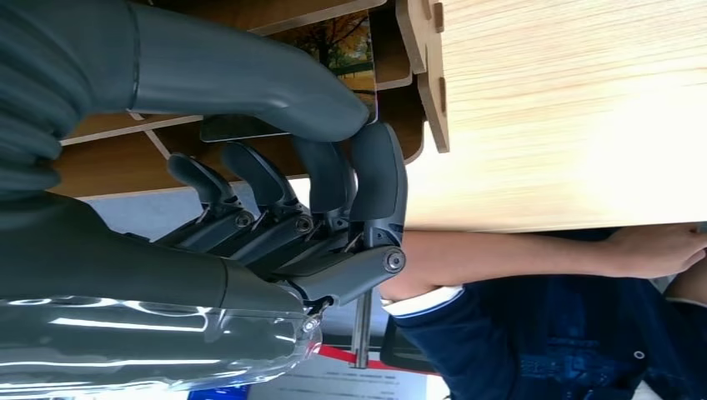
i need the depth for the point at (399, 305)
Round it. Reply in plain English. Relative to the camera, the point at (399, 305) sits at a depth of 23 in.
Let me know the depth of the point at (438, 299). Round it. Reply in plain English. The range from the camera to the point at (438, 299) is 23 in.
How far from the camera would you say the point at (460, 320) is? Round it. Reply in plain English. The picture puts the point at (460, 320) at a depth of 24 in.
